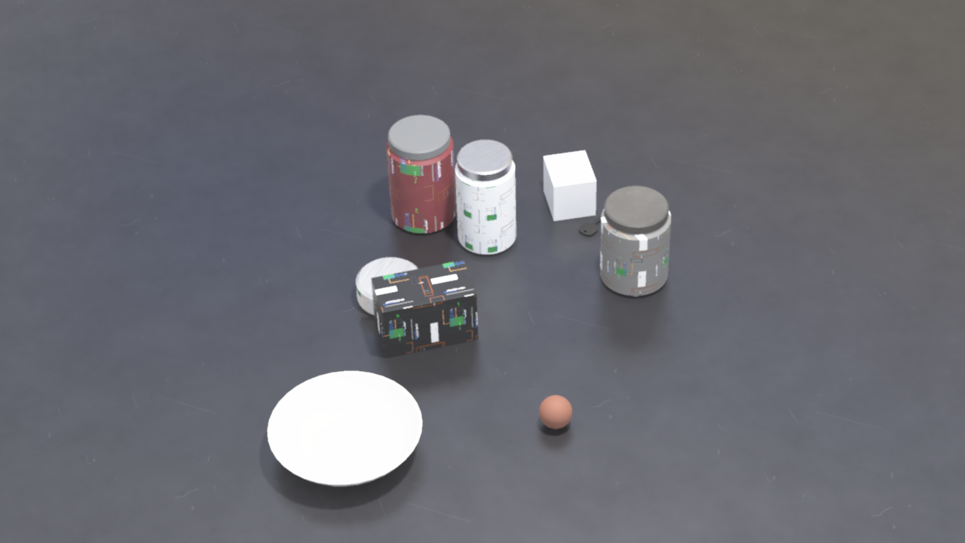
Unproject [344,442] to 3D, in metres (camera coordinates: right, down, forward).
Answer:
(-0.164, 0.203, 2.207)

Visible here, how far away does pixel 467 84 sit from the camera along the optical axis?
8.984 feet

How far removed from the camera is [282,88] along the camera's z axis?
2.743 metres

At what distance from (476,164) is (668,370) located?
14.25 inches

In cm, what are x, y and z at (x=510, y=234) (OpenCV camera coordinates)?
(3.7, -4.8, 244.7)

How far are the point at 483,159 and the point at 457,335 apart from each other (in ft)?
0.766

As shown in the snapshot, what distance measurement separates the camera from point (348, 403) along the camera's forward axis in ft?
7.360

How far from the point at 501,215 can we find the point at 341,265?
0.225 meters

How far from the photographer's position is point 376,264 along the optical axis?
94.29 inches

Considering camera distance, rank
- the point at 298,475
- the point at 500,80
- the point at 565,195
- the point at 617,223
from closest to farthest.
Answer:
the point at 298,475
the point at 617,223
the point at 565,195
the point at 500,80

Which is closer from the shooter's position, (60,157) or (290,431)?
(290,431)

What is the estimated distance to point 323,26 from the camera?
286.1cm

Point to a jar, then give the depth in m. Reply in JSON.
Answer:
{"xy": [635, 240], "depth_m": 2.319}

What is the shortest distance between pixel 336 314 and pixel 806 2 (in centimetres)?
97.2

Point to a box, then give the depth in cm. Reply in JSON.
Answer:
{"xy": [424, 308], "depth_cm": 227.8}

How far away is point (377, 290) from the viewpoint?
7.519 feet

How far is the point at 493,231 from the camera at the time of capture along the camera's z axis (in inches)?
95.37

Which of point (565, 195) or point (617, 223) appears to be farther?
point (565, 195)

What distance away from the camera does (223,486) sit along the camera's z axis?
2165 millimetres
